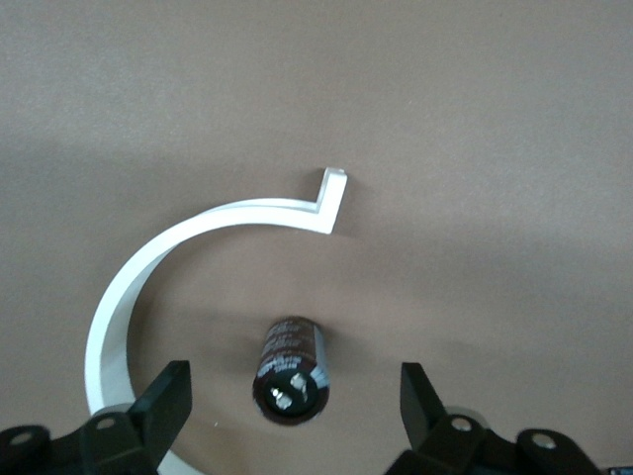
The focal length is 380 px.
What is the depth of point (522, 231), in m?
0.183
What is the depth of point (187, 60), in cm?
16.6
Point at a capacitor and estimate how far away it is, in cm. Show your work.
Pixel: (291, 385)
Opposite edges: (257, 371), (326, 371)
Apparent size = 326 − 257 = 69 px
True size ≈ 2.6 cm
Distance from the camera = focal length × true size / apparent size = 380 × 2.6 / 69 = 14.3 cm
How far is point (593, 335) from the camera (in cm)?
19.2
